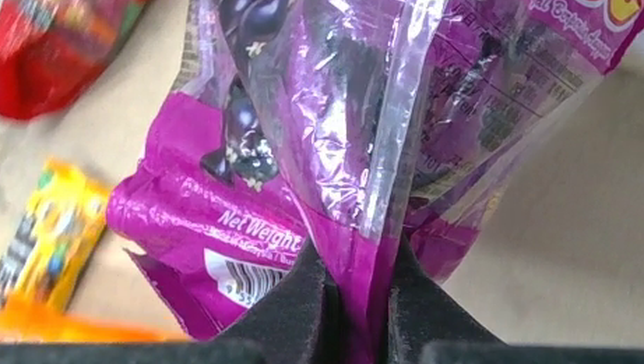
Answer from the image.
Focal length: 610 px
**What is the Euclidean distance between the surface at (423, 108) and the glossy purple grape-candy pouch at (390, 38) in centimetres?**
1.3

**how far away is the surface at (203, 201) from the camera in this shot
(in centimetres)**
16.8

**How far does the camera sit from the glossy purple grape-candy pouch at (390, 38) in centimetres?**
9.7

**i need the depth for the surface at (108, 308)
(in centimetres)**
37.1

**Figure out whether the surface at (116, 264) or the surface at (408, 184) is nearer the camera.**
surface at (408, 184)

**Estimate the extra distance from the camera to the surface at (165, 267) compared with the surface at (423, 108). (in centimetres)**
9.5

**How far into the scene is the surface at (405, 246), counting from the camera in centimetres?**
11.5

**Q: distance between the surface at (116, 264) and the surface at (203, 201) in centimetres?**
23.1

